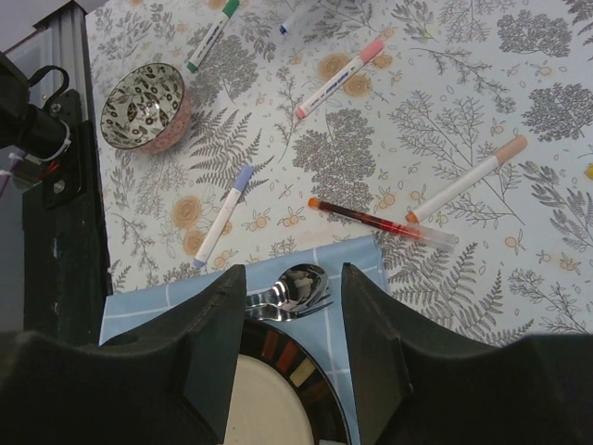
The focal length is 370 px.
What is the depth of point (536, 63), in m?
0.34
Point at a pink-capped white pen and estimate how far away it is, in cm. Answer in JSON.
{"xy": [365, 56], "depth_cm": 40.0}
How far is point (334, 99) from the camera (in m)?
0.40
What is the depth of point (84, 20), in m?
0.64
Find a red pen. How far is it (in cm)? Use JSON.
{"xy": [439, 240], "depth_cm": 31.6}
